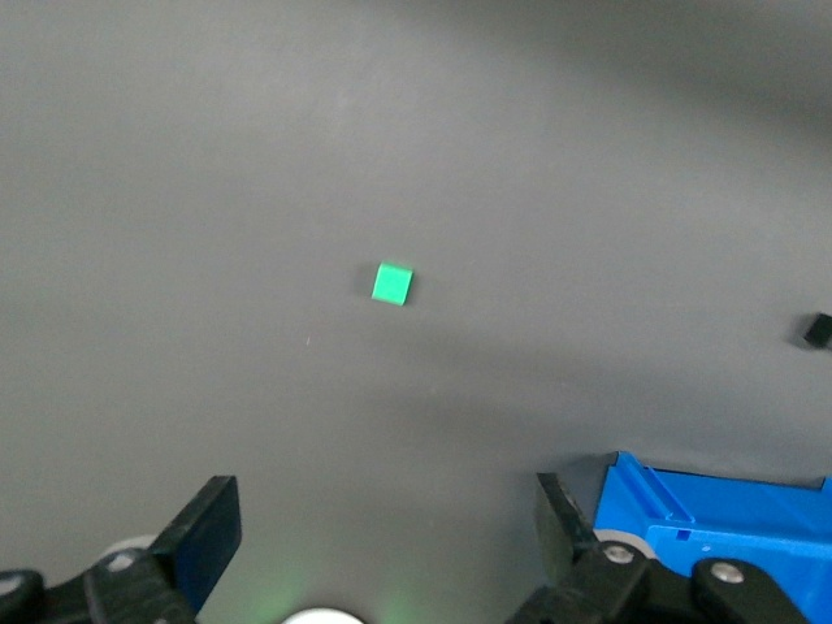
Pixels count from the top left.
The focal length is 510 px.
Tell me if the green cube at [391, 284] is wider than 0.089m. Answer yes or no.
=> No
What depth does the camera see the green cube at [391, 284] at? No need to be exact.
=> I'd say 55cm.
